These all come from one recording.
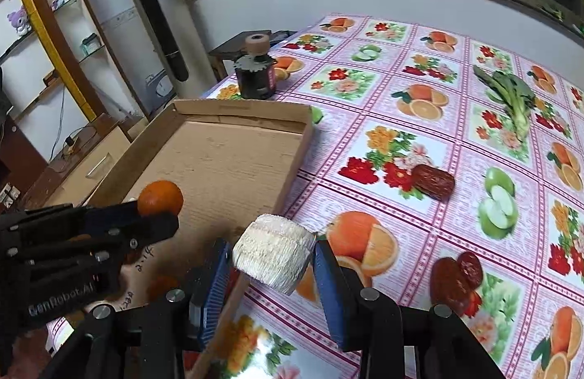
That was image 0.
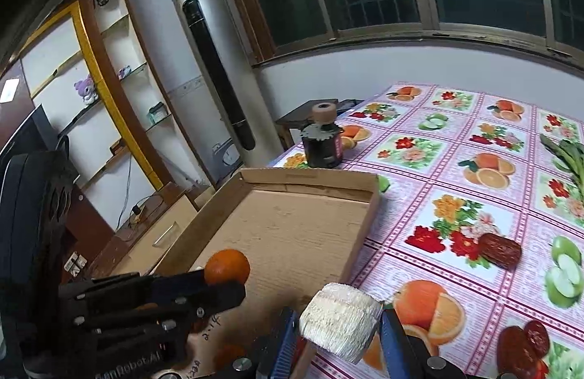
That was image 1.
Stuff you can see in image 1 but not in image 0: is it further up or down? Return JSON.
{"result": "up"}
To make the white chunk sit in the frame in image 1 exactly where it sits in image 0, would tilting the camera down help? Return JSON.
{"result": "yes"}
